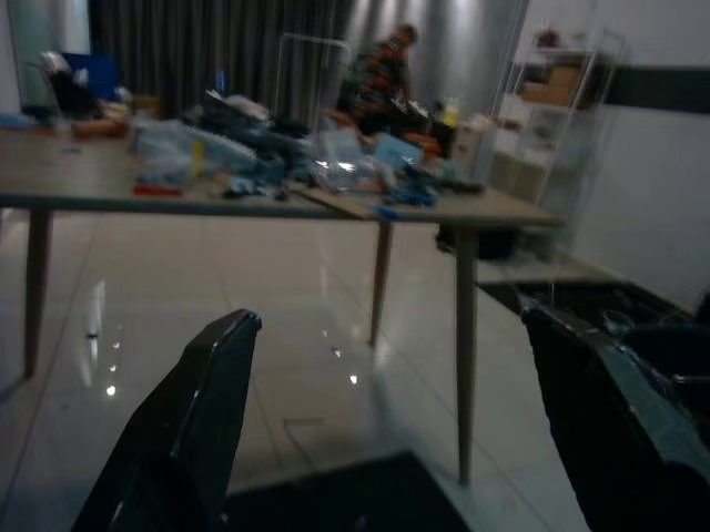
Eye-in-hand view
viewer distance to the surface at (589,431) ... 7.9cm
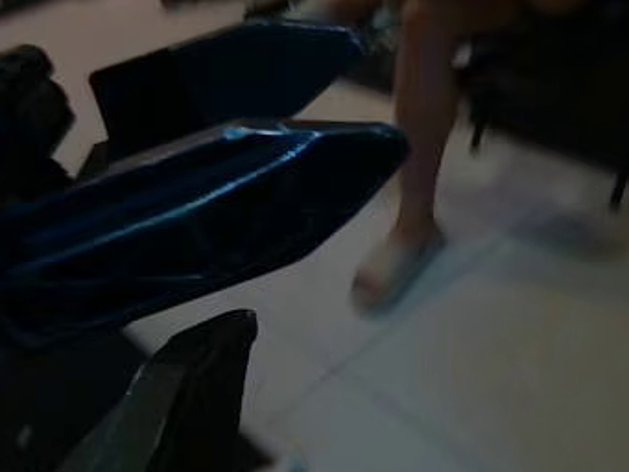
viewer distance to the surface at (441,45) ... 124.0cm
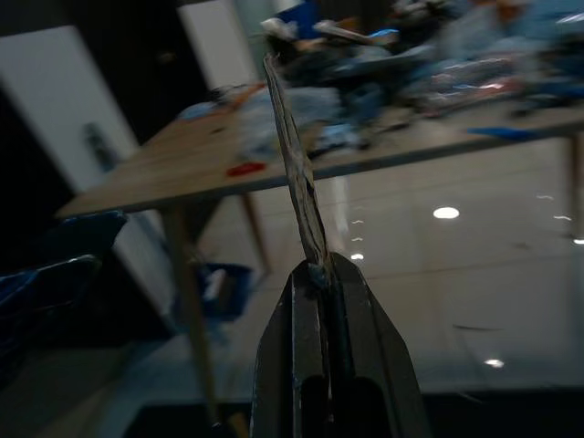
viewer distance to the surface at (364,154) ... 50.6cm
